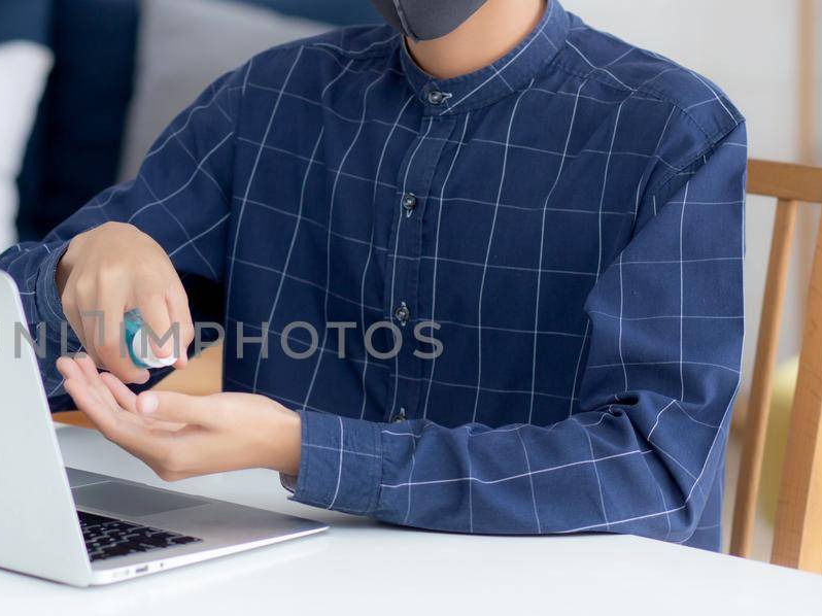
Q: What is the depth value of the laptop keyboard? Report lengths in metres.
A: Around 1.74 m.
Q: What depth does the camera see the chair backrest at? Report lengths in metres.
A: It's roughly 1.98 m from the lens.
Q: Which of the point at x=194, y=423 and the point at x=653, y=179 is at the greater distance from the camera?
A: The point at x=653, y=179 is further.
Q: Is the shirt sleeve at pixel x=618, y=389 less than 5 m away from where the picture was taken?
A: Yes.
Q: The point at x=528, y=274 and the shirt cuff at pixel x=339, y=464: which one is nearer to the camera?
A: It's the shirt cuff at pixel x=339, y=464.
